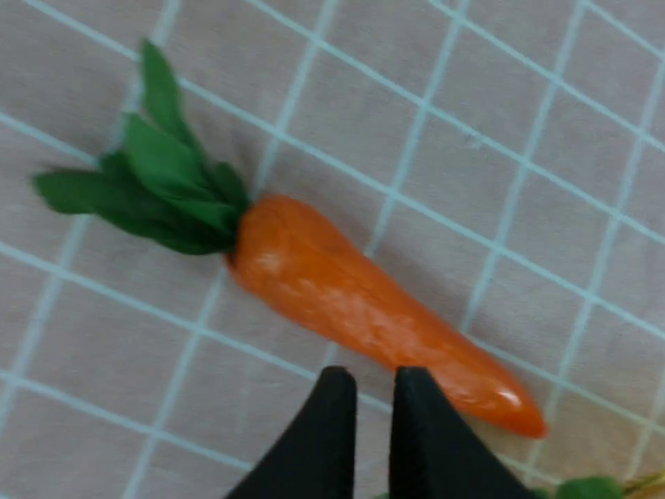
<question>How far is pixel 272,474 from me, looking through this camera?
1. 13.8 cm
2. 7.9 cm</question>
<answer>2</answer>
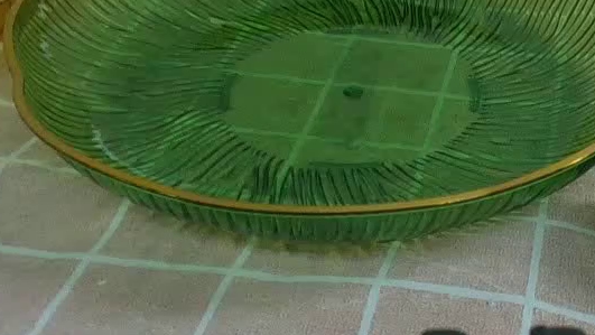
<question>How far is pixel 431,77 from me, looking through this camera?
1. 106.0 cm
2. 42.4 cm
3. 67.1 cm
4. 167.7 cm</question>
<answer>2</answer>
